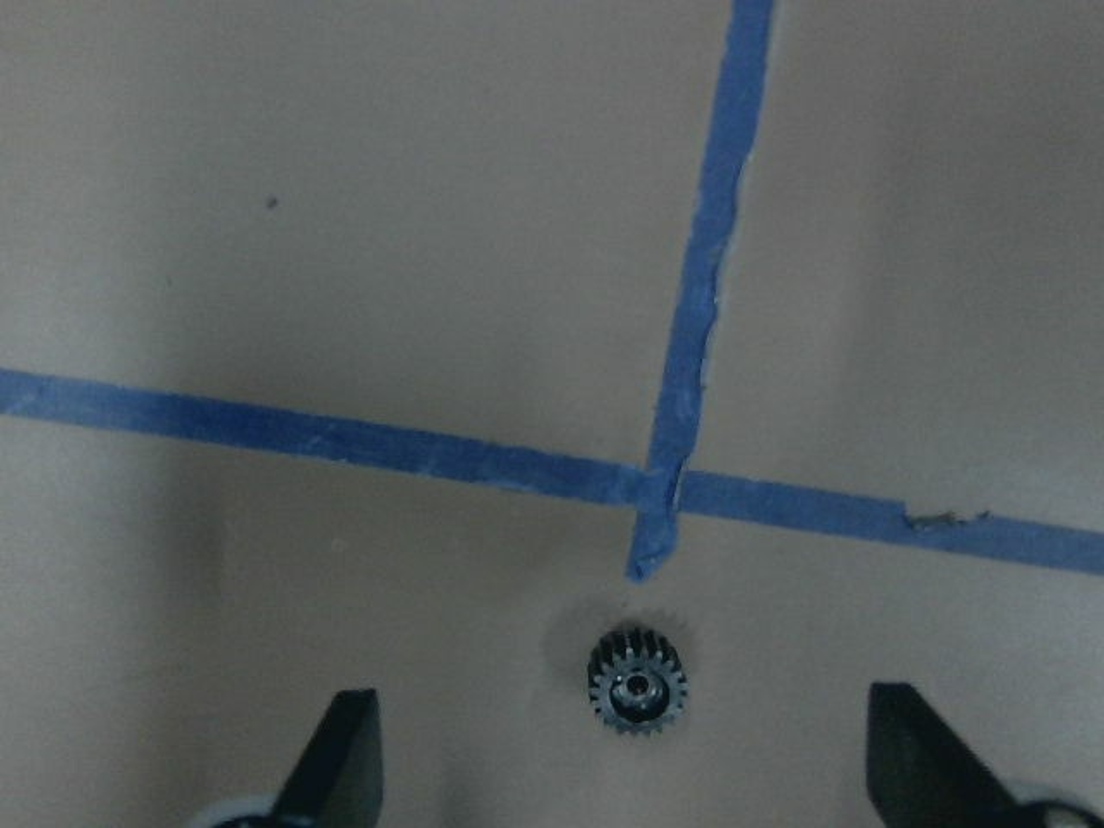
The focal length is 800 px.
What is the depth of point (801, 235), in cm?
17.1
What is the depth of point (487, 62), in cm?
16.5
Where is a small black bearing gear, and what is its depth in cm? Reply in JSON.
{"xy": [633, 673], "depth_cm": 17.9}
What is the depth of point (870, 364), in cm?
17.6
